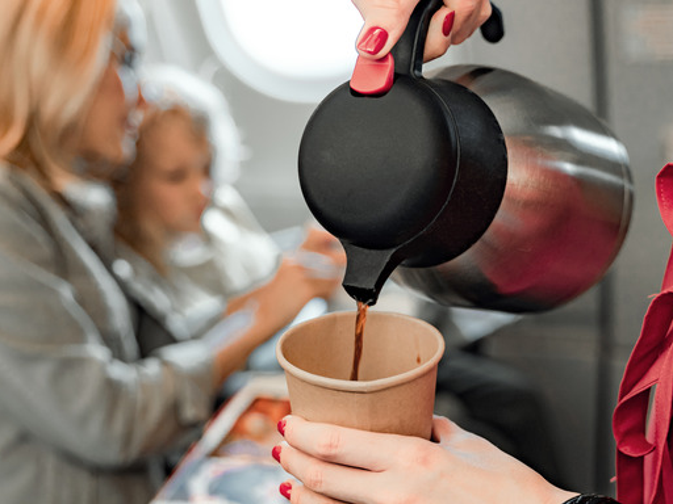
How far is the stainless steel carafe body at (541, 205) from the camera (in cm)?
63.9
